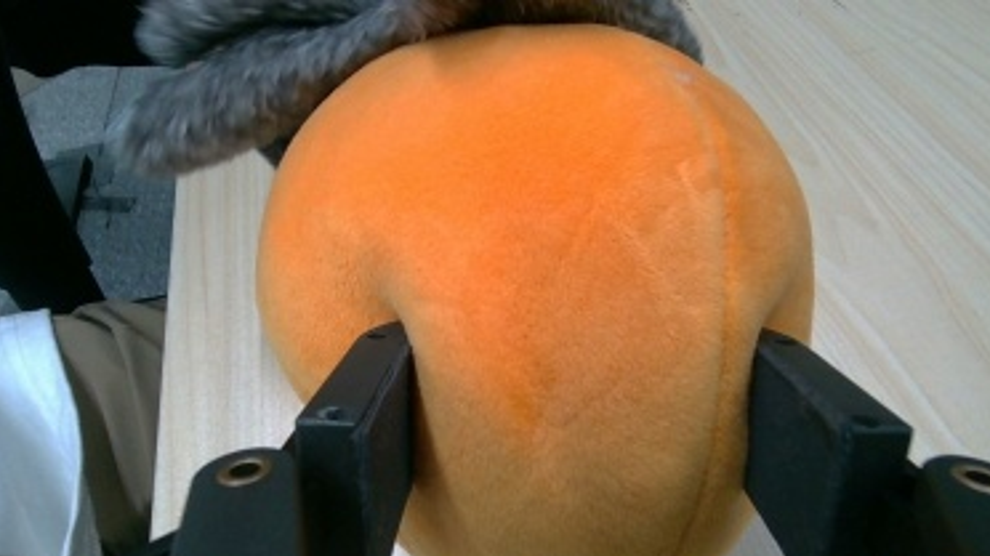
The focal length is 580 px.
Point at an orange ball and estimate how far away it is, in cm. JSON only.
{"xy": [552, 267], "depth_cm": 7.9}
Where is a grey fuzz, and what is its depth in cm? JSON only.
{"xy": [259, 67], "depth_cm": 12.8}
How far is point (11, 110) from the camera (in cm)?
33.1
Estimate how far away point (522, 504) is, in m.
0.078
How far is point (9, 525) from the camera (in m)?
0.210
